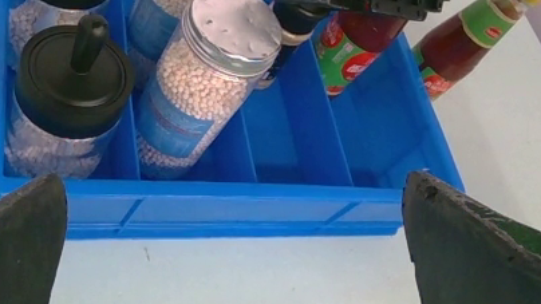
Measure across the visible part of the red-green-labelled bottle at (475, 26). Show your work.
True size ≈ 4.1 cm
Edges: (462, 9), (491, 47)
Apparent size = √((491 − 462)² + (47 − 9)²) = 48 px
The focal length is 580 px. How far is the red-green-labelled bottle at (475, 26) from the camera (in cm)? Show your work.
Depth = focal length × true size ÷ apparent size = 580 × 4.1 ÷ 48 = 49.5 cm
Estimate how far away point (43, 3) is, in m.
0.355
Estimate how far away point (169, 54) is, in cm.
34.5
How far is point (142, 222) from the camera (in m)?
0.384
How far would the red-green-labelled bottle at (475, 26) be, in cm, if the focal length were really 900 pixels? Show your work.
Depth = focal length × true size ÷ apparent size = 900 × 4.1 ÷ 48 = 76.9 cm
